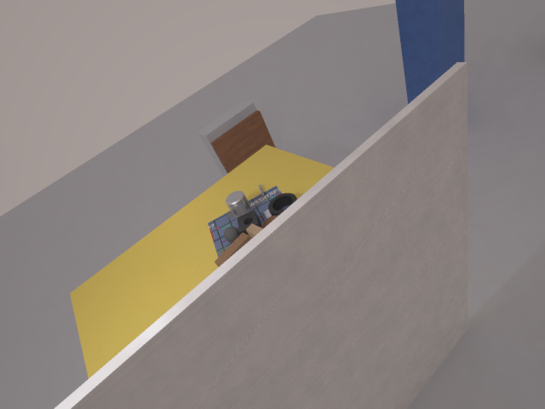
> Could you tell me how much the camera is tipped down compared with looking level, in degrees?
about 36°
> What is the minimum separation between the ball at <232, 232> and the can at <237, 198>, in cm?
about 4.4 centimetres
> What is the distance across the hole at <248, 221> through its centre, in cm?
about 3.5 centimetres
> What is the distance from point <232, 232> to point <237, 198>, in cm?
about 12.5 centimetres
